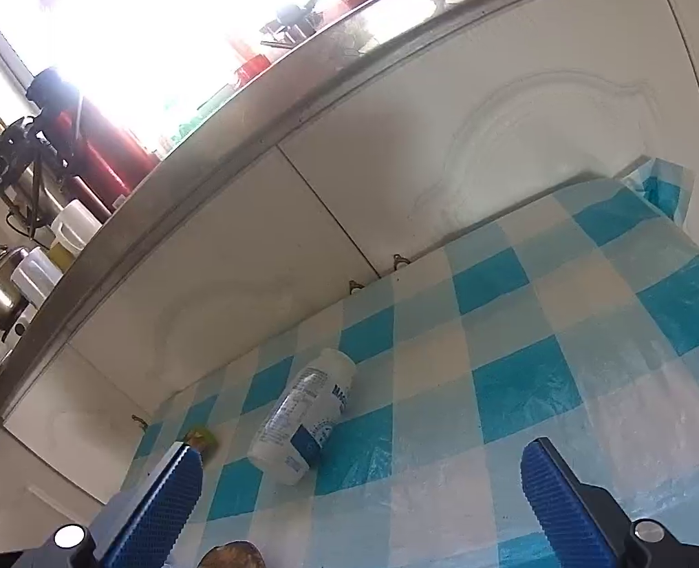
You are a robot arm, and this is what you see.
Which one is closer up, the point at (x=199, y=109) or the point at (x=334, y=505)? point at (x=334, y=505)
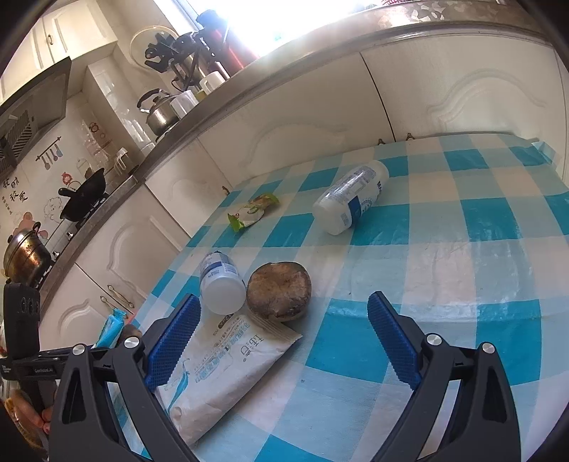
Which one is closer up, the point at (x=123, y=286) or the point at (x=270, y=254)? point at (x=270, y=254)
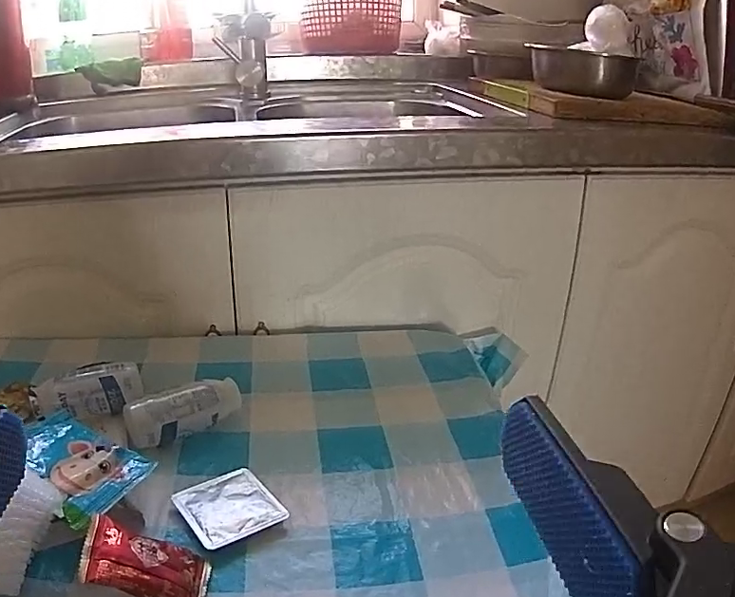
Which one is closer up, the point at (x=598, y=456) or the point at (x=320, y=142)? point at (x=320, y=142)
